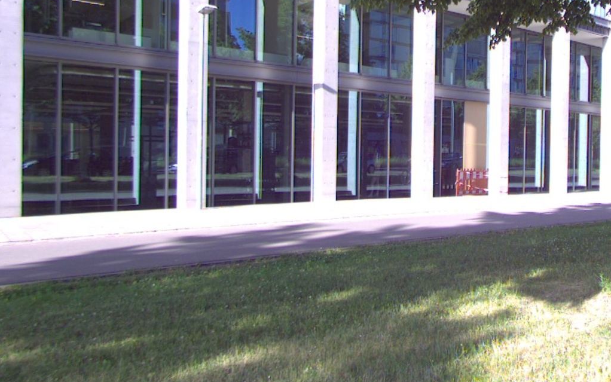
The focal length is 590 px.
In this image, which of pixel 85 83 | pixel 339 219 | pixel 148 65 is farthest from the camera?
pixel 85 83

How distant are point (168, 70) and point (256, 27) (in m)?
4.40

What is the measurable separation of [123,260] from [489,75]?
58.6 feet

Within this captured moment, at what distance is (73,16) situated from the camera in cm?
2605

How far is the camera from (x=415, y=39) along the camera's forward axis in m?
18.4

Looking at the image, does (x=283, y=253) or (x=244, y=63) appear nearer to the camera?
(x=283, y=253)

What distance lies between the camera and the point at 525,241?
9526mm

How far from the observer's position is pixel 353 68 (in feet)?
70.2

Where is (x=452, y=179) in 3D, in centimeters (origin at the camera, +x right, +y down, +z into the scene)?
(565, -40, 2233)

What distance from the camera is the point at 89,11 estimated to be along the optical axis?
2511cm

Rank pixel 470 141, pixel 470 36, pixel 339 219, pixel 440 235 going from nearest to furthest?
pixel 470 36, pixel 440 235, pixel 339 219, pixel 470 141

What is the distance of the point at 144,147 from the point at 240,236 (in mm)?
8075

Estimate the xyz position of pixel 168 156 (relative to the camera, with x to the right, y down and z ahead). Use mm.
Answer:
(-3504, -877, 16361)

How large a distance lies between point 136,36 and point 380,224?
32.2 ft

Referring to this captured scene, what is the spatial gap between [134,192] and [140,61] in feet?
13.0

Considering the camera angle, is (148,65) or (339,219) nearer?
(339,219)

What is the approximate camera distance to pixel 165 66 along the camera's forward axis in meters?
15.9

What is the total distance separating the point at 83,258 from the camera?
340 inches

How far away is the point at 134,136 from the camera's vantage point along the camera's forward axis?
52.1 feet

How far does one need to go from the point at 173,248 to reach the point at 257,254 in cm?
130

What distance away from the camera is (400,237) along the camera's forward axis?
34.3ft

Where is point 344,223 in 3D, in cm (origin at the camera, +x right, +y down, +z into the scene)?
(82, 63, 1217)

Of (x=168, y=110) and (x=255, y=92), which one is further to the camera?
(x=255, y=92)
